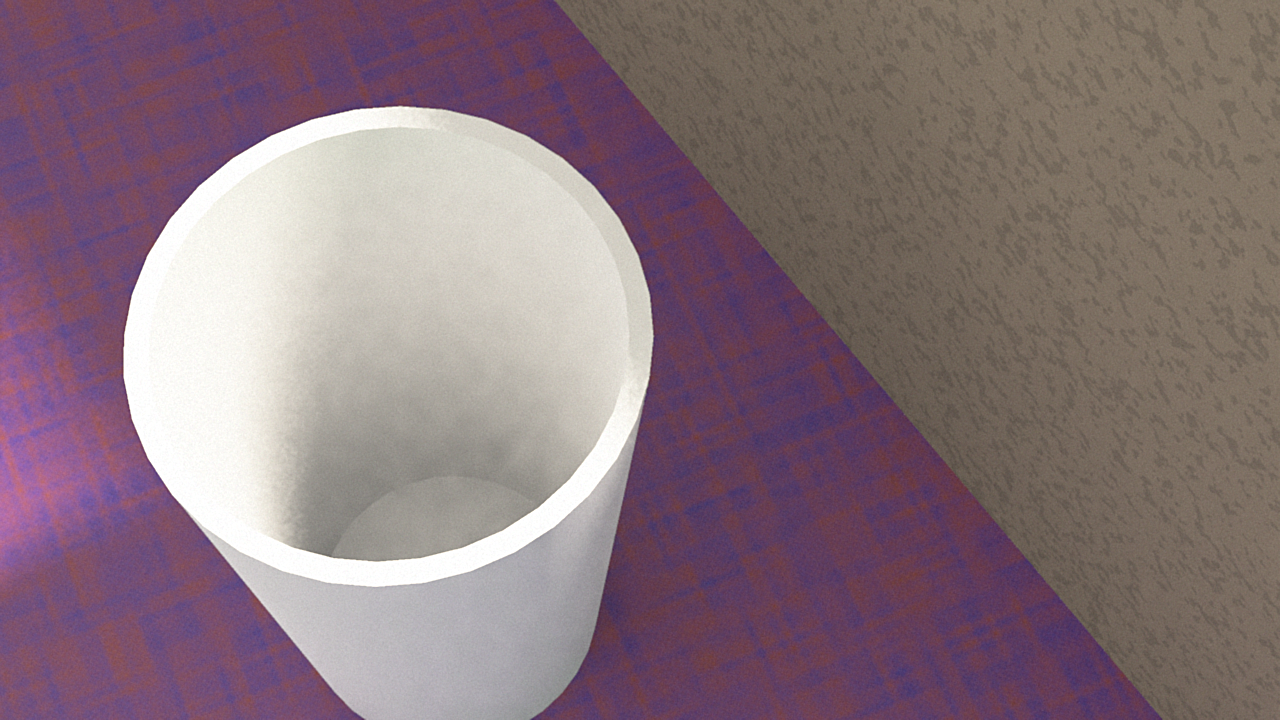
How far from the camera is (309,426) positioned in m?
0.39

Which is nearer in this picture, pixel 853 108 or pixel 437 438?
pixel 853 108

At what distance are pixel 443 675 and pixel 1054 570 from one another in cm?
10.5

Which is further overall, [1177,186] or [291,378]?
[291,378]

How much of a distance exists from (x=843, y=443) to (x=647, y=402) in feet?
0.11

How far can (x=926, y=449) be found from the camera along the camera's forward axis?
1.415 feet

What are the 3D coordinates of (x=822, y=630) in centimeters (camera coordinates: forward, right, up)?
(41.8, 2.9, -4.3)

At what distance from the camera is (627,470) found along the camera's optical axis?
35.0cm

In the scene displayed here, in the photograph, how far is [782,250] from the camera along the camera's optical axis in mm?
440

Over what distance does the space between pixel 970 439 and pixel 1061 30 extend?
11.8 cm

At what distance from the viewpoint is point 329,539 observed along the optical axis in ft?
1.37

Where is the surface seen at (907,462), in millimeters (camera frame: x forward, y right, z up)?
(430, 44, -17)

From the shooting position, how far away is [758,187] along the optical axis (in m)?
0.43

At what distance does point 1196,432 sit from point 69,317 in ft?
0.65

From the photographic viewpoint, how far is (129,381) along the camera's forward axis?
1.079 ft

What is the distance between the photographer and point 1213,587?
14.31 inches

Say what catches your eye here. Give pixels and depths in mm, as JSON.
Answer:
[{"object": "cup", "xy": [402, 400], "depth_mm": 403}]

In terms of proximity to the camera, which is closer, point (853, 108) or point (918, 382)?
point (853, 108)
